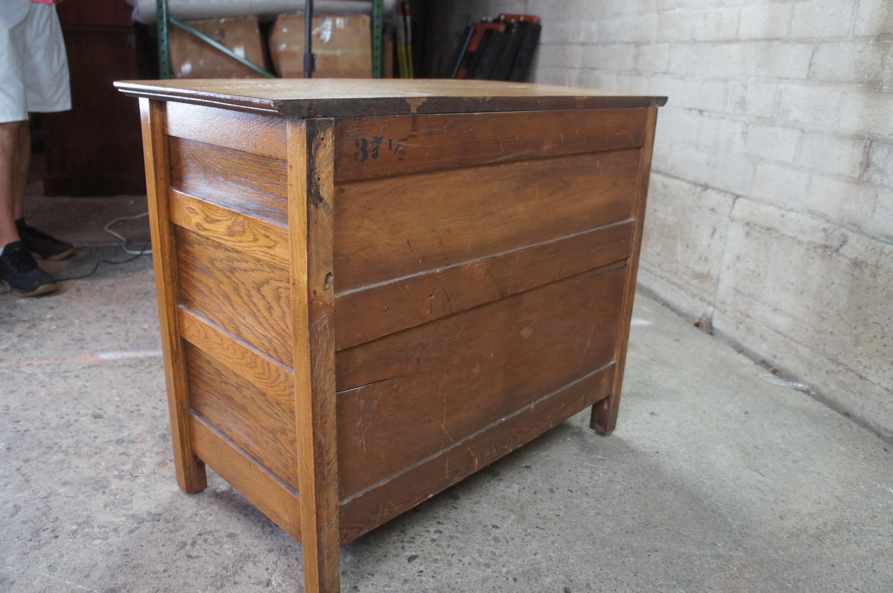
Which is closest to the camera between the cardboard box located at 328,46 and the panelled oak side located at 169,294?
Pretty sure it's the panelled oak side.
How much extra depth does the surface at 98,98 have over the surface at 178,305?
About 7.2 ft.
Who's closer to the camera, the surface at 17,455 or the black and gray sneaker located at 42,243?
The nearer one is the surface at 17,455.
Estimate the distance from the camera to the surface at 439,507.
About 6.6 ft from the camera.
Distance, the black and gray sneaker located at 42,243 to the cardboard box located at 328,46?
Close to 4.3 ft.
